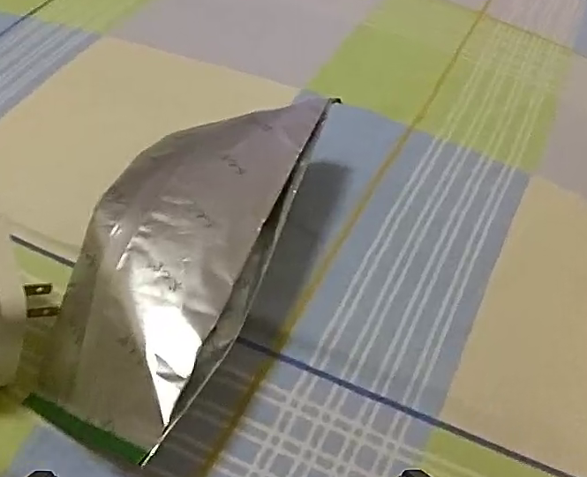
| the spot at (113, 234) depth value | 25 cm |
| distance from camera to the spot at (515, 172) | 37 cm |
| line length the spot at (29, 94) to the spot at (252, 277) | 23 cm |
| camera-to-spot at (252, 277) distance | 25 cm |
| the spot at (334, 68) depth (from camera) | 42 cm |
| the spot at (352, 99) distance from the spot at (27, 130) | 20 cm |
